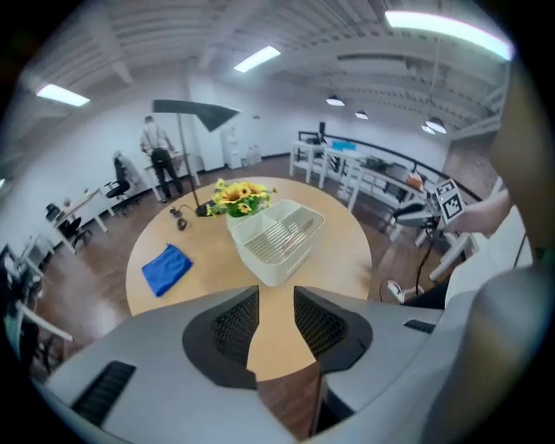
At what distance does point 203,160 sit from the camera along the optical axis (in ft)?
9.797

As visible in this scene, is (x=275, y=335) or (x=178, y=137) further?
(x=178, y=137)

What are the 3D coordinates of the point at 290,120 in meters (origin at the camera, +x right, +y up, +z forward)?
(0.412, 3.429, 3.902)

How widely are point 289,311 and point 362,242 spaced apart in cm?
37.6

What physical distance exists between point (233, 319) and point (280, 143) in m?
4.812

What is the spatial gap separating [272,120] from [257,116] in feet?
1.751

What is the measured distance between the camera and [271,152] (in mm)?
4047

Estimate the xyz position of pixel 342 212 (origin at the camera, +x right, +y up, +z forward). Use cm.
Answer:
(32.1, 3.0, 62.0)

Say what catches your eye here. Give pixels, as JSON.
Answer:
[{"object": "person", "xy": [159, 156]}, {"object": "box", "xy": [276, 236]}]

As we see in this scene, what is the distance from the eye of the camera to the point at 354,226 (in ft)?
1.755

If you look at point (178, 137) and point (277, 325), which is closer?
point (277, 325)

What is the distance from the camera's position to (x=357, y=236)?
48.1 cm

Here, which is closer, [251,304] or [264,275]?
[251,304]

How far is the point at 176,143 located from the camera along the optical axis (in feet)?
7.828

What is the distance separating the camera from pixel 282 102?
3.474 meters

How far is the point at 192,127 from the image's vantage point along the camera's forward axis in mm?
2454

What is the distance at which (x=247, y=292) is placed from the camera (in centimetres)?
9.6

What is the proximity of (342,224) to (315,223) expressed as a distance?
0.237 metres
